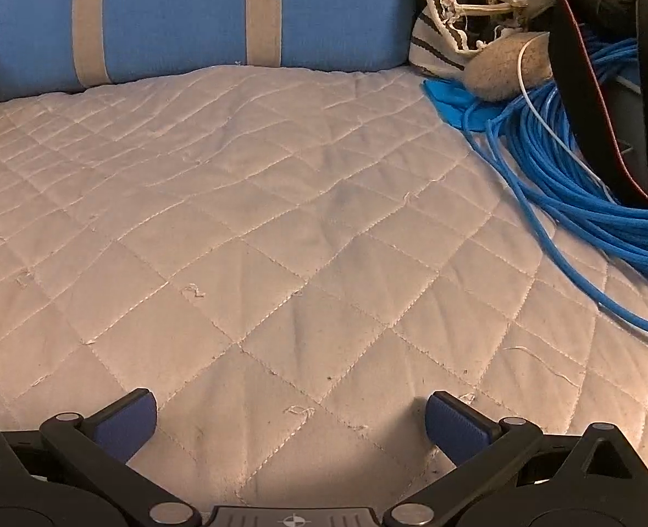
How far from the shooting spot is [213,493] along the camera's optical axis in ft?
0.379

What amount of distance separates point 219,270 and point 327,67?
1.219ft

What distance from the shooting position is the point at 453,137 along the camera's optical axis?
0.351m

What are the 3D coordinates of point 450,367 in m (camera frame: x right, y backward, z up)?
(0.053, -0.162, -0.042)

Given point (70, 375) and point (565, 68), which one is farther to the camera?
point (565, 68)

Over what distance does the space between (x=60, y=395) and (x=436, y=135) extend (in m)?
0.338

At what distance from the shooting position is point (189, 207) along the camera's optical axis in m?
0.231

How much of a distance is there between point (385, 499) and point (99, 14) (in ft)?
1.782

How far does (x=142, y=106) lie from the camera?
374 mm

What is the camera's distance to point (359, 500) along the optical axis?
118 millimetres

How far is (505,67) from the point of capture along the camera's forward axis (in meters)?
0.354

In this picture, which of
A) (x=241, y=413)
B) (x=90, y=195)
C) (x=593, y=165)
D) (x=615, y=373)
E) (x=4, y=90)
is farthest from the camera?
(x=4, y=90)

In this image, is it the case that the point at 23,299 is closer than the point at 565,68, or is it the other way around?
the point at 23,299

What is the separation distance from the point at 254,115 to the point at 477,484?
32.5cm

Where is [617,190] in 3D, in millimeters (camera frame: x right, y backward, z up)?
(232, -265, 62)

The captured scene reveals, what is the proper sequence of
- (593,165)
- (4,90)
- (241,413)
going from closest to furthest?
(241,413)
(593,165)
(4,90)

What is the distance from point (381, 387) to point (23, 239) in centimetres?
22.3

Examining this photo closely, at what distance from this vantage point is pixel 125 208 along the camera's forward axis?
23.0 centimetres

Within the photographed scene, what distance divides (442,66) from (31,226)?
0.446m

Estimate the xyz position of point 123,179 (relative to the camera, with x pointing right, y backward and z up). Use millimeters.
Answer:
(-138, -263, 61)

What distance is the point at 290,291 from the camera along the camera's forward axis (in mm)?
187

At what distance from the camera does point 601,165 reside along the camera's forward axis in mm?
274

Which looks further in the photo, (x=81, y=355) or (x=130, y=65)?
(x=130, y=65)
